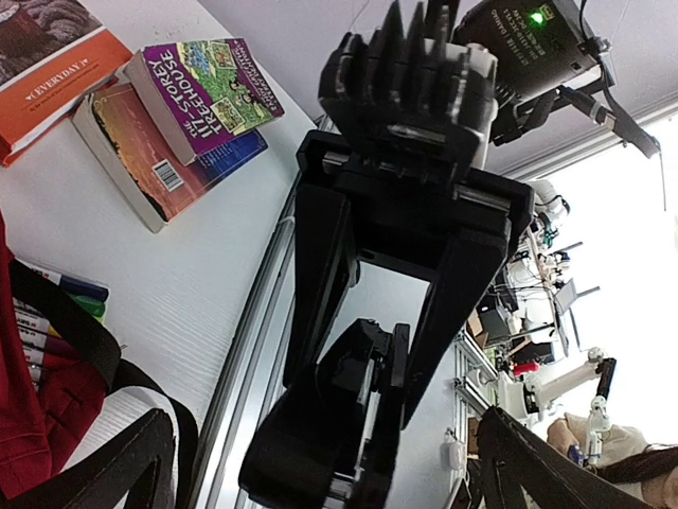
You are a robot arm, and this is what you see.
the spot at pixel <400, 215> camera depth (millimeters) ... 134
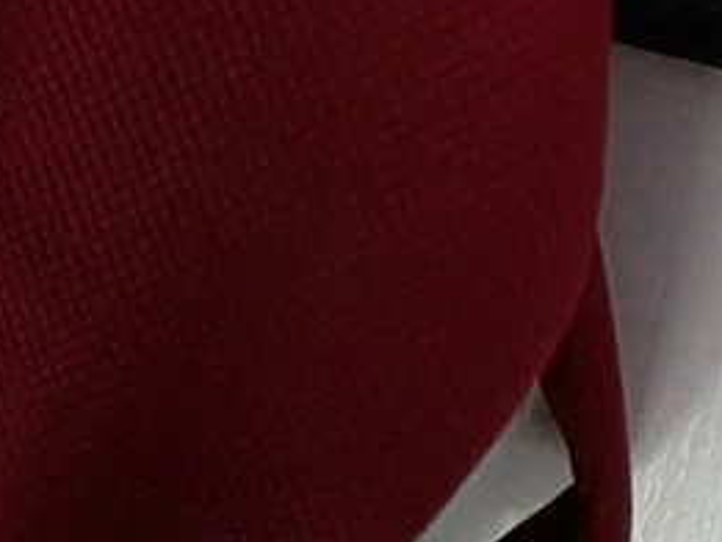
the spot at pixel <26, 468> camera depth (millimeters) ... 87
